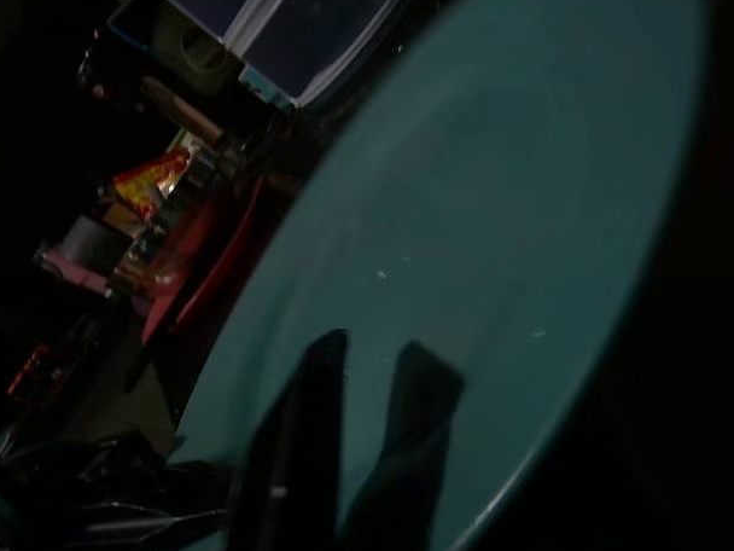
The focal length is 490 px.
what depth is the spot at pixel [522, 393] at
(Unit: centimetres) Estimated at 7.4 centimetres.
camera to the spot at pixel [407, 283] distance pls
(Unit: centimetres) The camera is 15.3 centimetres from the spot at pixel [407, 283].
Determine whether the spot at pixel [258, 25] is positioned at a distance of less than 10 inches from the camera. No.
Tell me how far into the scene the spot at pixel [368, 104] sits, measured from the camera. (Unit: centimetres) Around 22.3 centimetres.
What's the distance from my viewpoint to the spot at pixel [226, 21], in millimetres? About 543 millimetres.
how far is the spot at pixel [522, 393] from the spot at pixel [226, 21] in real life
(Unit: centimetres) Straight line: 58.6 centimetres.
